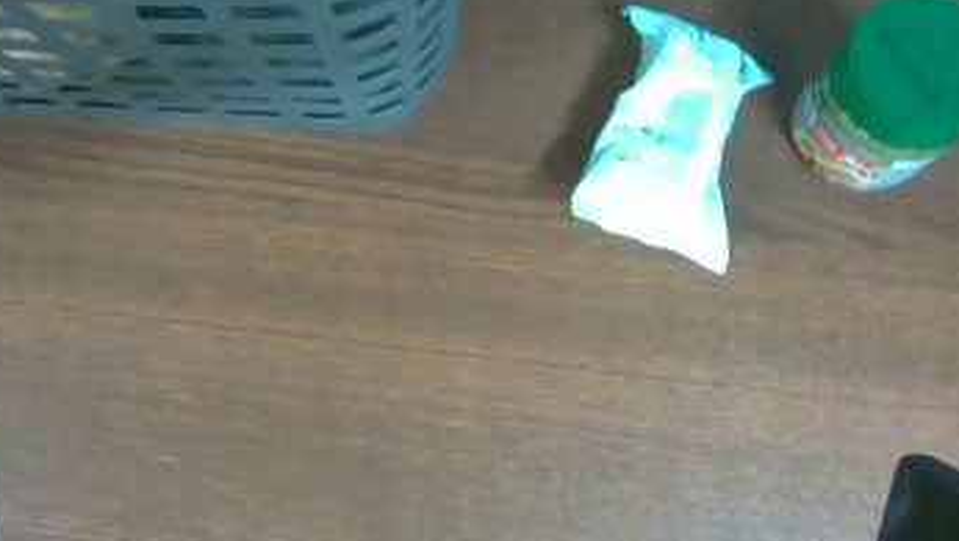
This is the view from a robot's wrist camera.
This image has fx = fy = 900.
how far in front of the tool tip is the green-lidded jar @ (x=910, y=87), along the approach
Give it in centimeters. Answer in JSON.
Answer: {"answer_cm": 28.2}
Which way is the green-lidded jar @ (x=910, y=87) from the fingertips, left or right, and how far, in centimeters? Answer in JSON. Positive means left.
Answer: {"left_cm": -19.4}
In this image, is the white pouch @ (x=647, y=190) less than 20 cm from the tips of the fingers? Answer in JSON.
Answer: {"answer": false}
